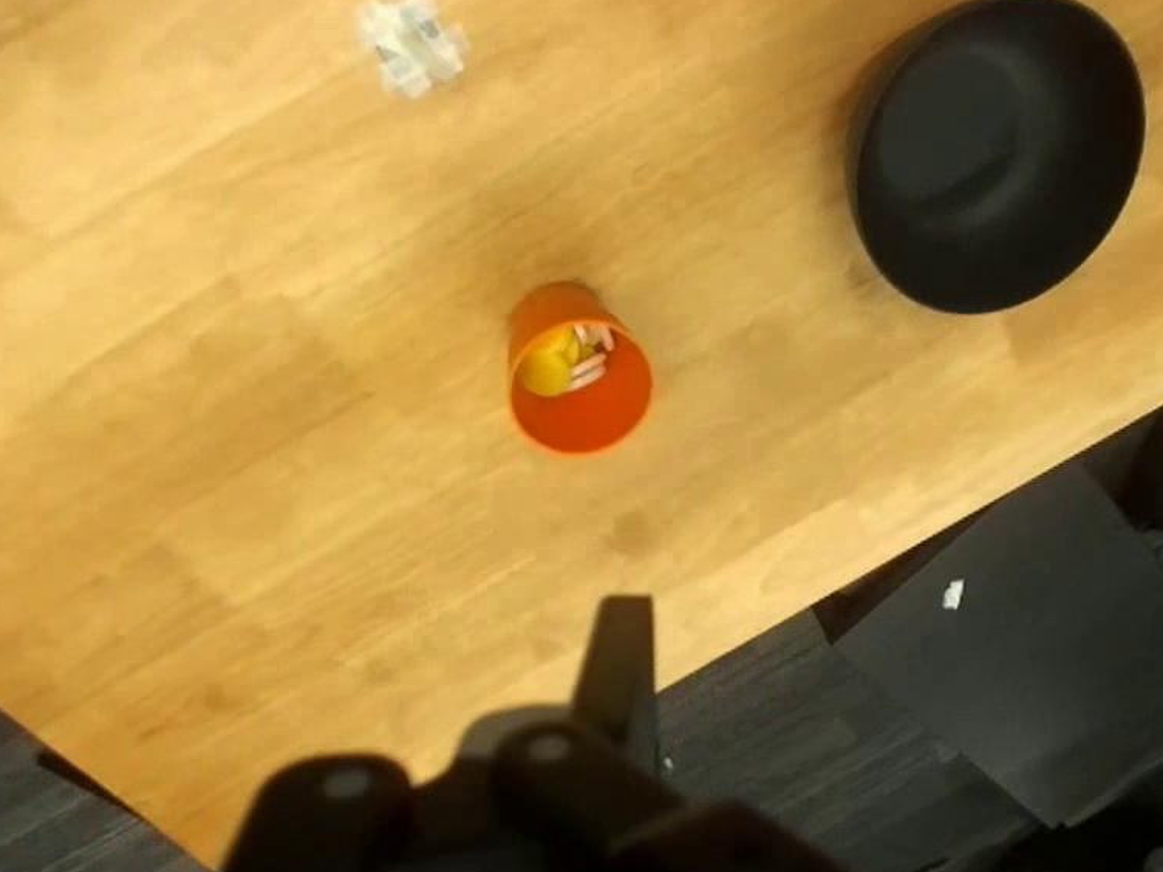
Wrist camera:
the orange cup seen at (593, 416) / the black bowl seen at (998, 152) distance: 28.6 cm.
the orange cup seen at (593, 416) width: 7.7 cm.
